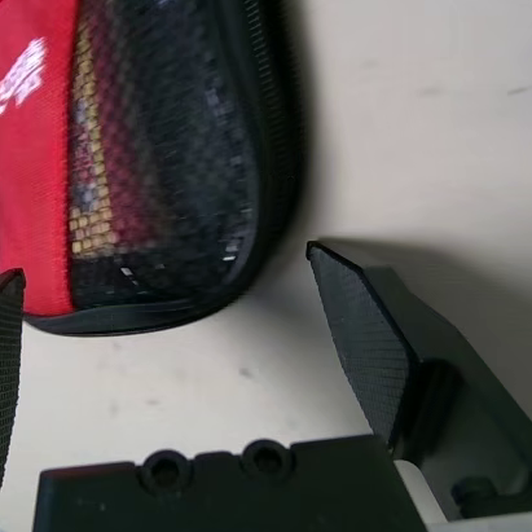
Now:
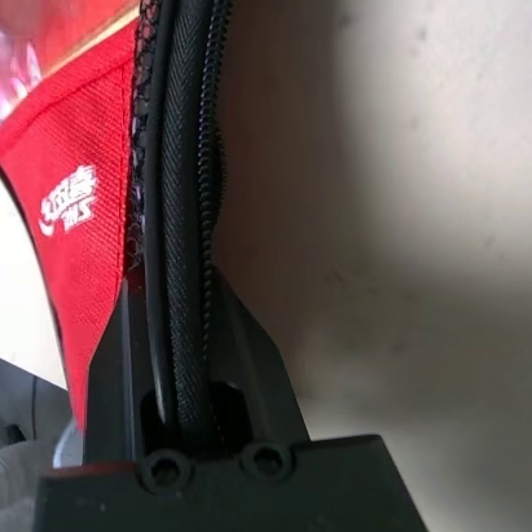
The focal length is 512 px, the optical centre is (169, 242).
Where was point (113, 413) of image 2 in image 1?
on the gripper
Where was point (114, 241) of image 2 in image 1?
moved
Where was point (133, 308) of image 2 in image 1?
on the gripper
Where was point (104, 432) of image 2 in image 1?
on the gripper
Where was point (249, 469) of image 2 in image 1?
on the gripper
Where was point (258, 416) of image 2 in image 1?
on the gripper
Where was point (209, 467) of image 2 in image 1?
on the gripper
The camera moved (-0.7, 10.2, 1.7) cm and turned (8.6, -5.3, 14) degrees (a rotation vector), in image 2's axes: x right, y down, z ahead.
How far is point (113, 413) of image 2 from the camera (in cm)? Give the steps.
Same point in image 1: it moves with the camera, so can't triangulate
Estimated depth ≈ 8.5 cm
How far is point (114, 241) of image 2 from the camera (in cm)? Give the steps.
Same point in image 1: it moved, so can't triangulate
Estimated depth ≈ 11.7 cm
